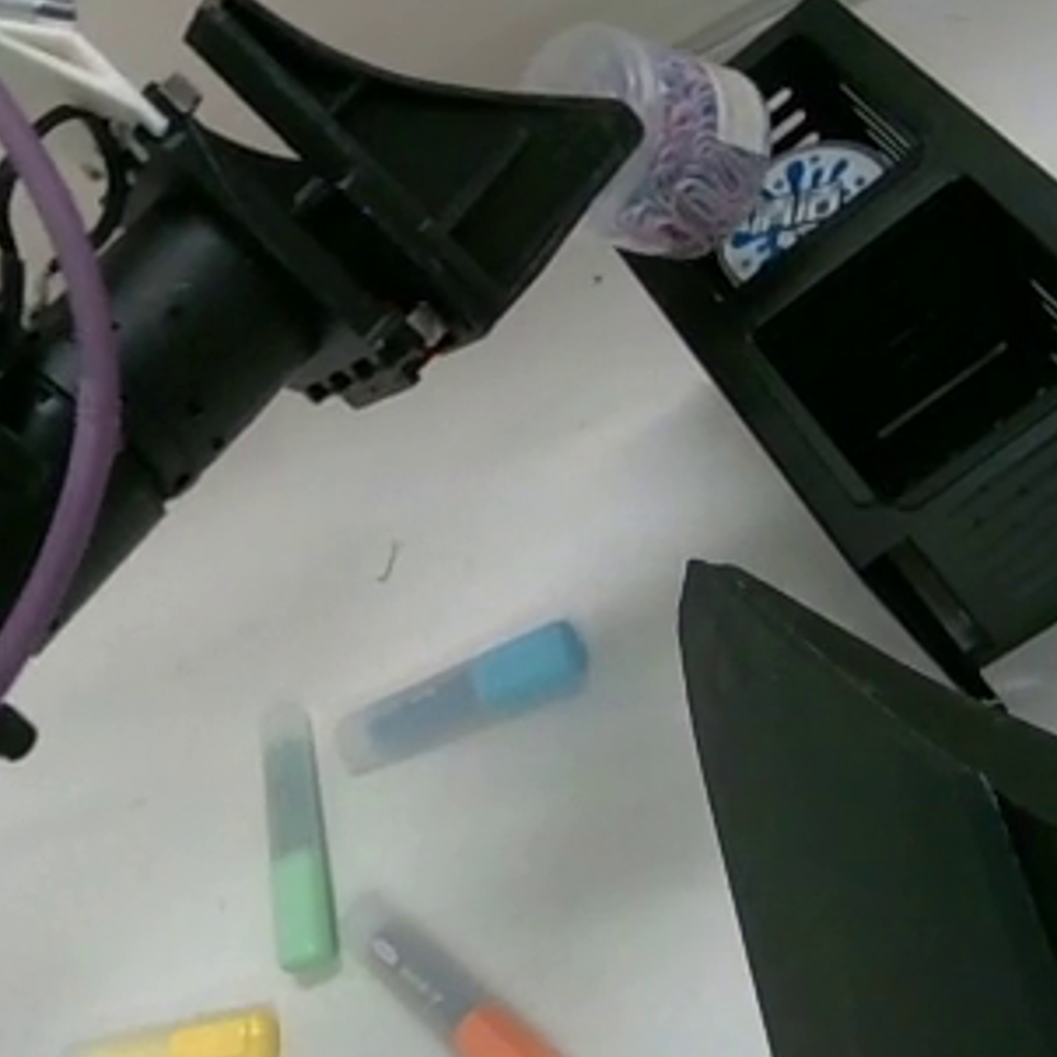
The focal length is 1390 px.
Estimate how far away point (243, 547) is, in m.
0.701
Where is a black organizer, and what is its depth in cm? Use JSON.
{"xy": [960, 362], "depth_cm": 45.6}
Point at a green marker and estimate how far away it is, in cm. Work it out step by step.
Pixel: (292, 782)
Endpoints: (283, 708), (310, 980)
Apparent size = √((310 − 283)² + (980 − 708)²) = 273 px
Physical size ≈ 12.1 cm
Distance from the camera = focal length × physical size / apparent size = 1390 × 12.1 / 273 = 61.6 cm
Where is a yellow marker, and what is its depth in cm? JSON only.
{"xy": [215, 1051], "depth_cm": 54.9}
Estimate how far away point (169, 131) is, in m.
0.312
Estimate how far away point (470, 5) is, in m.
0.674
